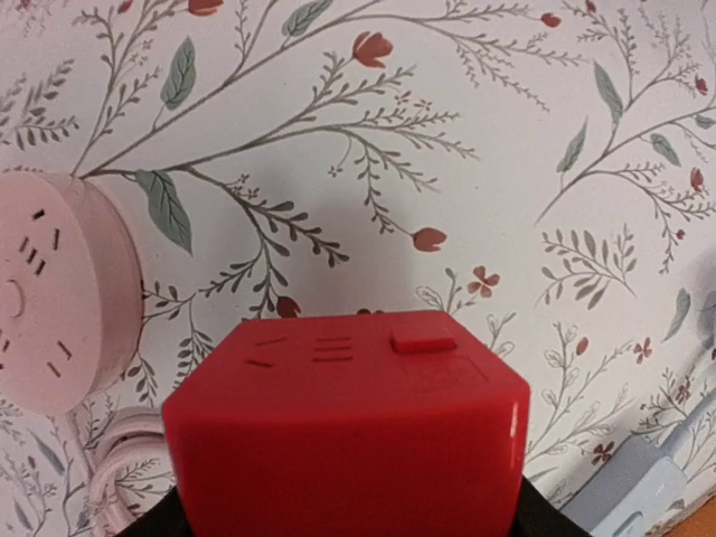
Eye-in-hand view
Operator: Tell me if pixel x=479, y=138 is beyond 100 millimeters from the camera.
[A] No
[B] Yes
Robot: B
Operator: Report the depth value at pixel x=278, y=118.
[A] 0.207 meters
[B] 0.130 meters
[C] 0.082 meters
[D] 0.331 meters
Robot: B
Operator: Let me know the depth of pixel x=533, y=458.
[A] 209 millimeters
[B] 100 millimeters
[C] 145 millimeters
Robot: C
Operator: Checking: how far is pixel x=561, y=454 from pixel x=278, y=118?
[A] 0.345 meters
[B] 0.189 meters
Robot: B
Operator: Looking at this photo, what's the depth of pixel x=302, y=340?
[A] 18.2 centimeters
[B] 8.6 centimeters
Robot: B
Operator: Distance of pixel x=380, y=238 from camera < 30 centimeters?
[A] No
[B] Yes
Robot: B
